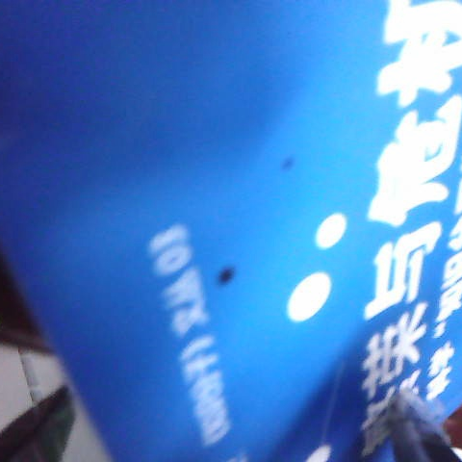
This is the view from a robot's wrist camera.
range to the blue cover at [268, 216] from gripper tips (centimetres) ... 5.9
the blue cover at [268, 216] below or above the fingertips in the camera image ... above
